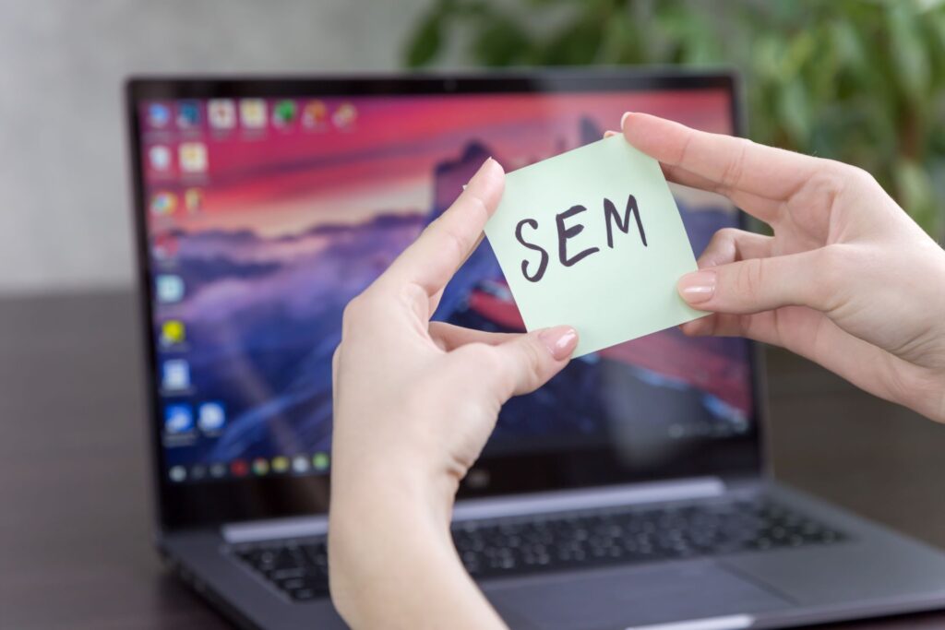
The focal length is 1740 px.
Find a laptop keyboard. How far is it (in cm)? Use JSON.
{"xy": [573, 542], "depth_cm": 86.8}
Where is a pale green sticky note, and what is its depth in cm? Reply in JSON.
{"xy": [593, 244], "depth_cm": 71.5}
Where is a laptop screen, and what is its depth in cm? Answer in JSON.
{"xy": [337, 229], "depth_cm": 92.2}
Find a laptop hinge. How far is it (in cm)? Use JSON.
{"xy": [500, 507], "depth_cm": 92.4}
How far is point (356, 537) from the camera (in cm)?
62.3
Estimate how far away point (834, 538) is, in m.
0.865
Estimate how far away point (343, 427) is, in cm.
63.9
